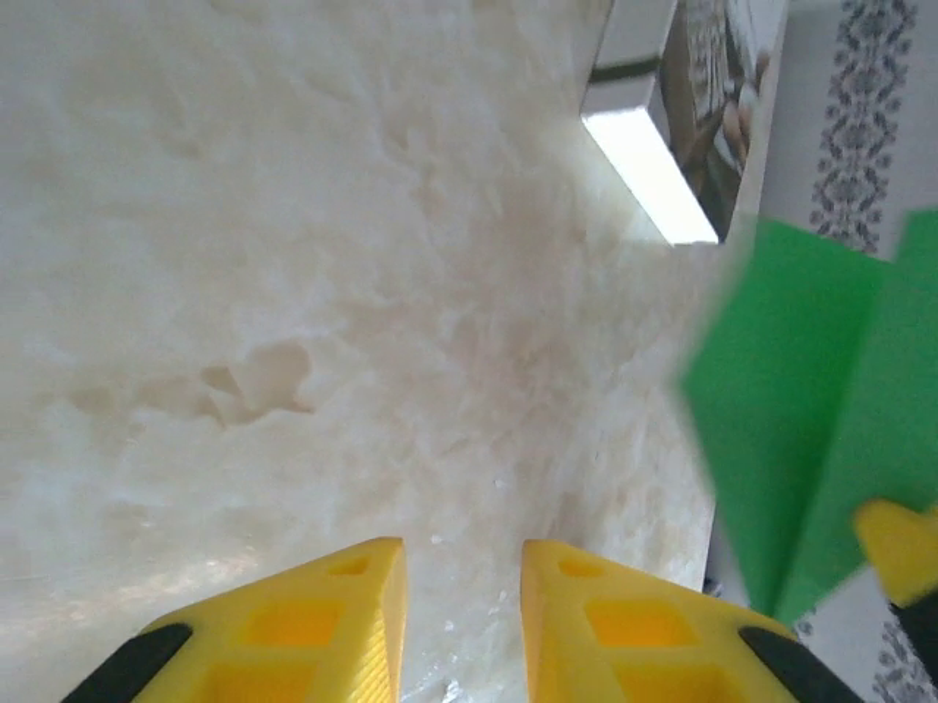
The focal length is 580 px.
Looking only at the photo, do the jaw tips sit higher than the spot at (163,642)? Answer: Yes.
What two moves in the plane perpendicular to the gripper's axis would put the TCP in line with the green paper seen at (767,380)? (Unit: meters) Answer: 0.146 m to the right / 0.059 m down.
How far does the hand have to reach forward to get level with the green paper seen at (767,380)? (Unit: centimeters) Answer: 17.5 cm.
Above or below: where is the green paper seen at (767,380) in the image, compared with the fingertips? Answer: Above.
